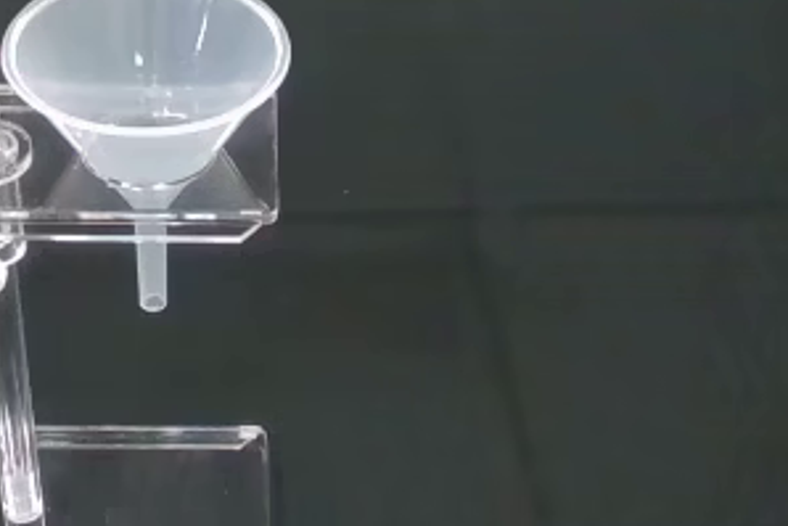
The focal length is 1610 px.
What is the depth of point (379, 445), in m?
0.682
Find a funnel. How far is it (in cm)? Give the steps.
Position in the image: (149, 99)
Edge pixels: (80, 164), (289, 40)
Span in pixels = √((289 - 80)² + (164 - 40)²) = 243 px
Physical span ≈ 7.6 cm
Distance = focal length · physical span / span in pixels = 1610 · 7.6 / 243 = 50.4 cm
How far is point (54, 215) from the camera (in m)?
0.508
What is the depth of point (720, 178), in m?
0.826
